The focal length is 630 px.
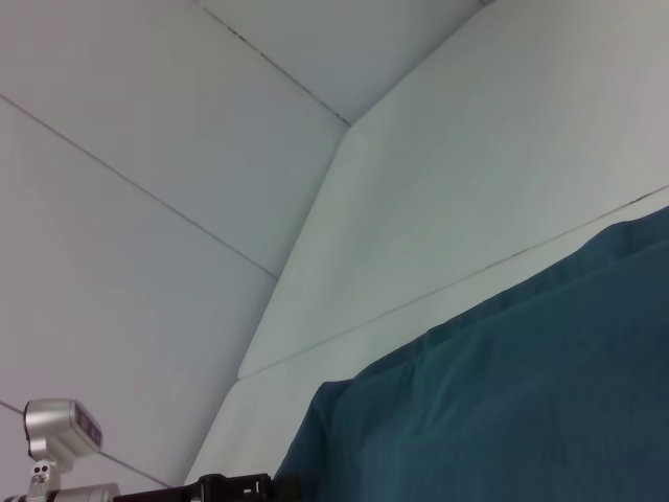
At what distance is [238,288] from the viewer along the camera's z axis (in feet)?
3.483

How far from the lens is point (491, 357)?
18.86 inches

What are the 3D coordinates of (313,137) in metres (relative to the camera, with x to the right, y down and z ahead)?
(-0.055, -0.225, 1.230)

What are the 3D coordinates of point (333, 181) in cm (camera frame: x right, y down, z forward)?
(-1.4, -13.3, 117.6)

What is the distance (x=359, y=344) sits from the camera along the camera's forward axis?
684mm

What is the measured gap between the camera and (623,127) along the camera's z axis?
511mm

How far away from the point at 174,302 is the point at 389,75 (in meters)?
0.561

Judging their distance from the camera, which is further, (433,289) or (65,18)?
(65,18)

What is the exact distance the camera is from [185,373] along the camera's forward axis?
3.194ft

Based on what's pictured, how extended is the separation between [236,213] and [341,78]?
1.089 ft

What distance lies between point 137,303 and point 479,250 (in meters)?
0.583

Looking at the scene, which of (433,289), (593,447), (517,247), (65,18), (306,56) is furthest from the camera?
(306,56)

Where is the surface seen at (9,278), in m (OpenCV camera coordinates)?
(-0.456, 0.035, 0.880)

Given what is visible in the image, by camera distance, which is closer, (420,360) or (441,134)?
(420,360)

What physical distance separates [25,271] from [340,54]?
64.0 centimetres

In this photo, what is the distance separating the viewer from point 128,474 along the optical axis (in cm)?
89.3

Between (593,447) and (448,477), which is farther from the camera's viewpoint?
(448,477)

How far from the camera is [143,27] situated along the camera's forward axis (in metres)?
1.087

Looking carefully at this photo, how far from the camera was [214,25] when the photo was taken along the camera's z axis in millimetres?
1169

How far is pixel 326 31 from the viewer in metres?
1.122

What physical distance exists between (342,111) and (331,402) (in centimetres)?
74.8

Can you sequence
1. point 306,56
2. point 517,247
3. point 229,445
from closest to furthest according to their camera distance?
point 517,247
point 229,445
point 306,56

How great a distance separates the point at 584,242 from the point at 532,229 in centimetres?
6.9
